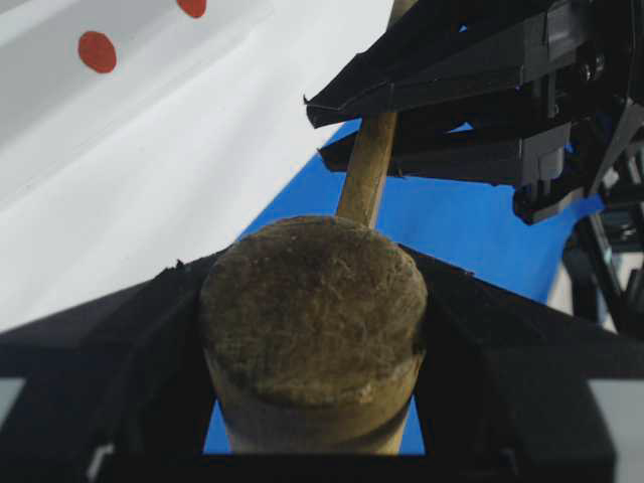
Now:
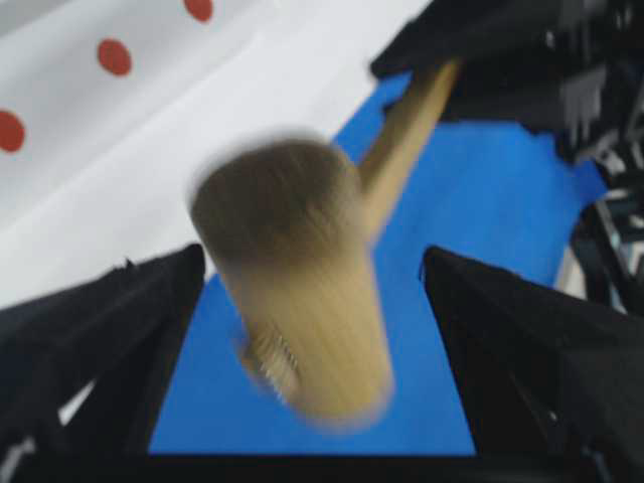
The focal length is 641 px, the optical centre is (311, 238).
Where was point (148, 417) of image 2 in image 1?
on the gripper
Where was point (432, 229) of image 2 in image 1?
[423, 242]
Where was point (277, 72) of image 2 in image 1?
[271, 74]
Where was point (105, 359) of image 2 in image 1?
on the gripper
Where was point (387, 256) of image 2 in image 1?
hidden
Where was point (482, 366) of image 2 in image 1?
on the gripper
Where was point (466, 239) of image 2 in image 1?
[457, 253]
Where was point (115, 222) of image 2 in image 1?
[90, 228]
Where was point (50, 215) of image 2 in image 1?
[20, 219]
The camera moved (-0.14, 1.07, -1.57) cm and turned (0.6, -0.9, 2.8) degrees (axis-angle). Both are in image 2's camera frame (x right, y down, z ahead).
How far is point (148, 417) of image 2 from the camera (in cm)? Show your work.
Same point in image 1: it moves with the camera, so can't triangulate
Depth by eye ≈ 12.8 cm
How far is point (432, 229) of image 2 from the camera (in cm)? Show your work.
Same point in image 1: (423, 242)
Lens distortion: small
Without the rotation = (423, 242) rotated by (-0.6, 0.9, -2.8) degrees = (434, 243)
Parallax in y = 243 − 229 = 14 px
Pixels from centre = 243 − 238 = 5 px
Depth = (focal length × move down − pixels from centre × move ahead) / parallax = (641 × 1.07 − 5 × (-1.57)) / 14 = (685.87 − (-7.85)) / 14 = 693.72 / 14 = 49.6 cm
